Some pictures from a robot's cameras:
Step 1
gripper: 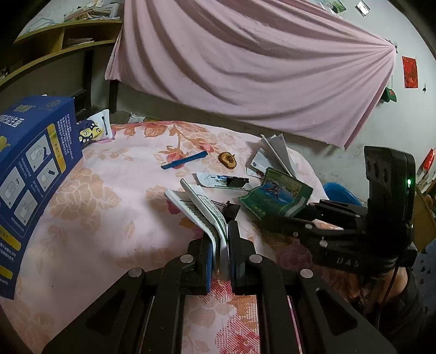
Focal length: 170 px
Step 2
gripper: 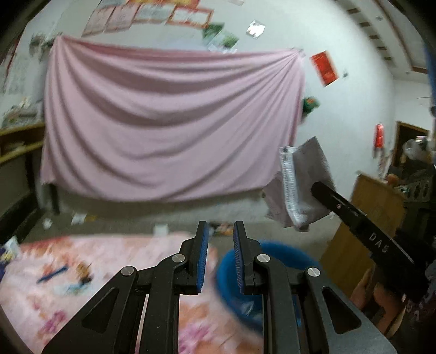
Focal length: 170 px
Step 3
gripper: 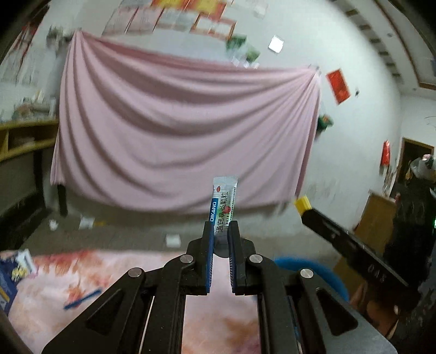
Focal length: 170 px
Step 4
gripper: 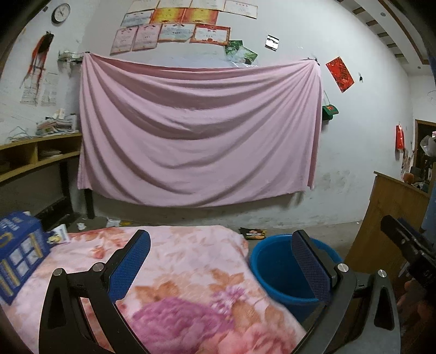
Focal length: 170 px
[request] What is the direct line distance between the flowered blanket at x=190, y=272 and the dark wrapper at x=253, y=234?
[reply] 108.7 cm.
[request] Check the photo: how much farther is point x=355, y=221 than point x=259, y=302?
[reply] 134.5 cm.
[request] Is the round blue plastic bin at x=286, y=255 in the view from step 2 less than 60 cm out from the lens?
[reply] Yes.
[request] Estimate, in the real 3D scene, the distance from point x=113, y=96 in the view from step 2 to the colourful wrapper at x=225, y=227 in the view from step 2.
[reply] 119.4 cm.
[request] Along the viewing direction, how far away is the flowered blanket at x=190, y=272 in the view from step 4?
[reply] 26.7 cm.
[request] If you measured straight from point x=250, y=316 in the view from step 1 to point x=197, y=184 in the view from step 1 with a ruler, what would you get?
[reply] 14.5 cm.
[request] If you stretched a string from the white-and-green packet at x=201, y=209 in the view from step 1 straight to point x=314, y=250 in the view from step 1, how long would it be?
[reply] 9.0 cm.
